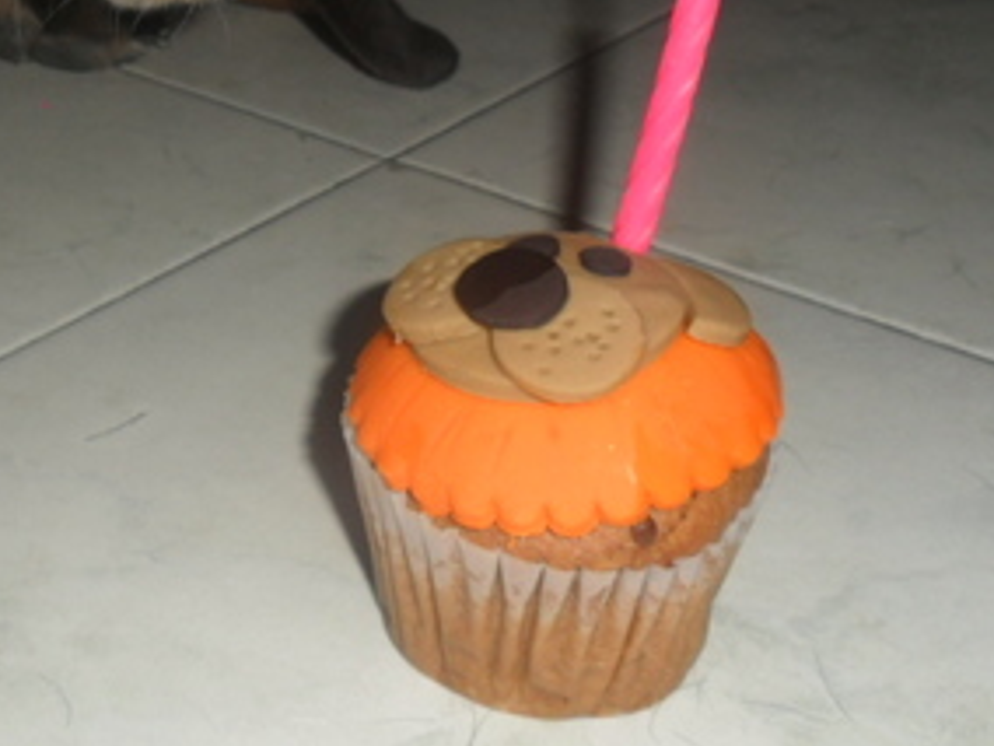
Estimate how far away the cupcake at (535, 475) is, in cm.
28.3
